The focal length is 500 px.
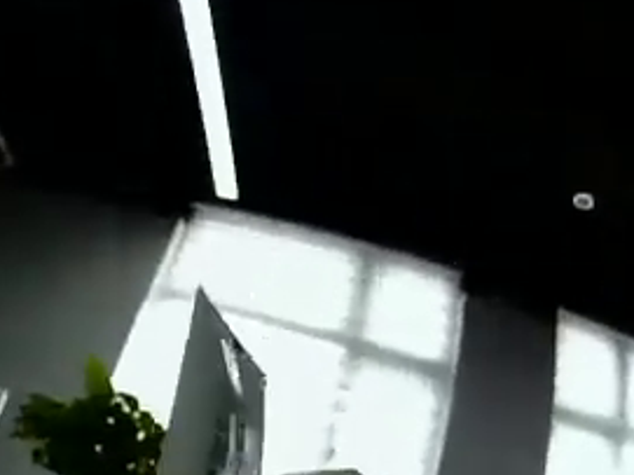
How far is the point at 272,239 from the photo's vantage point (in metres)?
2.886

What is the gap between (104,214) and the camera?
2910mm

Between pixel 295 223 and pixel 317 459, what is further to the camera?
pixel 295 223

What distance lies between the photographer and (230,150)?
2.413 m

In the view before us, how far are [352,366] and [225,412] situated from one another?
7.944 feet

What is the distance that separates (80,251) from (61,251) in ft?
0.417

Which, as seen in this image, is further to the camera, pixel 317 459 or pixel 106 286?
pixel 106 286

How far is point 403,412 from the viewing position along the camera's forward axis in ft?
7.742

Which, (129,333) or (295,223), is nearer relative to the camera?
(129,333)

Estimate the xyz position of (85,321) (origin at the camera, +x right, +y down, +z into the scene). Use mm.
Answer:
(-1249, 432, 2461)

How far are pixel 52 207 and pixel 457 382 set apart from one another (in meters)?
2.674

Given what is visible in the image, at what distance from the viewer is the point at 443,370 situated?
251.9cm

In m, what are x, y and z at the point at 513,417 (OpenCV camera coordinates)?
(1.088, 0.855, 2.385)

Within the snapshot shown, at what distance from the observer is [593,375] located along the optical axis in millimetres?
2547

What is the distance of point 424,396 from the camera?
2.425 m

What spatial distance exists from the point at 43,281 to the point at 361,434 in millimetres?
1987

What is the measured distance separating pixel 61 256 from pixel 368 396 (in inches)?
76.46

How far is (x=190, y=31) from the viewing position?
1.861 meters

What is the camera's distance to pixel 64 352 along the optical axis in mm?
2345

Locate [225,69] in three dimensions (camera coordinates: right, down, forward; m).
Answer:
(-0.348, -0.742, 2.062)

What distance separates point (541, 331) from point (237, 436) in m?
2.951
